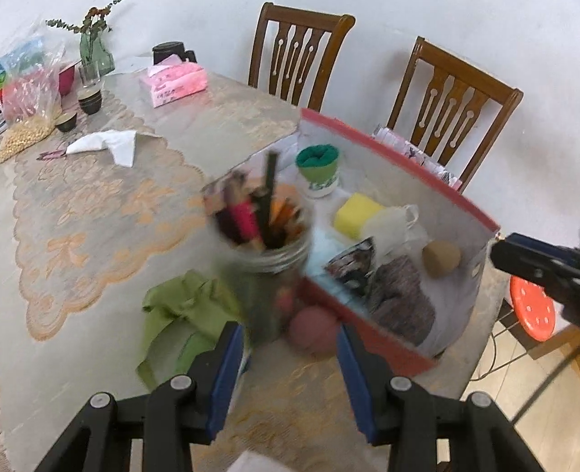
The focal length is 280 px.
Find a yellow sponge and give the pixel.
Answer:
(358,216)

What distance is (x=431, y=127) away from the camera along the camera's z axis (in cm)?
84.8

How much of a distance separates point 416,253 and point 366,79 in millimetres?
1028

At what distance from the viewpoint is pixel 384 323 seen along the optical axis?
20.3 centimetres

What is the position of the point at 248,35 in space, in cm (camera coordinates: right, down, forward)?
(-21.2, -105.6, 117.2)

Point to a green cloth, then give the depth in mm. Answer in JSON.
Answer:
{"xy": [182, 311], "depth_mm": 226}

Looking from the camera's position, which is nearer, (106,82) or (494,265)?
(494,265)

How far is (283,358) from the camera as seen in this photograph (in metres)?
0.225

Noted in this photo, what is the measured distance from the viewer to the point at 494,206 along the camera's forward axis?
885 mm

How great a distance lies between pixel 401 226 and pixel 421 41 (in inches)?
34.18

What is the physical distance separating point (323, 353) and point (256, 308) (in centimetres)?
9.1

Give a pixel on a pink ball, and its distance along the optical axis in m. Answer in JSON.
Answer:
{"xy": [313, 330], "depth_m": 0.210}

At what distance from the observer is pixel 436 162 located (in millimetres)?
838

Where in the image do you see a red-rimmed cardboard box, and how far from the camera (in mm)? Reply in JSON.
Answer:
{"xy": [393, 156], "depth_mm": 284}

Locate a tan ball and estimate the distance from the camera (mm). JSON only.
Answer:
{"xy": [441, 258], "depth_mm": 263}

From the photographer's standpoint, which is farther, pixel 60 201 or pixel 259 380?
pixel 60 201

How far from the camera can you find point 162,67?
487mm

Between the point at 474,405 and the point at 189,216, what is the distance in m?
0.320

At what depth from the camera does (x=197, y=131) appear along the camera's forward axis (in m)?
0.441

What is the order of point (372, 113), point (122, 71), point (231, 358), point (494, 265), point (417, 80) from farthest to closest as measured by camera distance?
point (372, 113), point (417, 80), point (122, 71), point (494, 265), point (231, 358)

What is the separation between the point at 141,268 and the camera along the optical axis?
265 millimetres

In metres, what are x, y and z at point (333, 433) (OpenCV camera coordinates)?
(0.037, 0.161, 0.185)

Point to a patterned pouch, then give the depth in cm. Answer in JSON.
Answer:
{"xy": [354, 261], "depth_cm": 22.7}
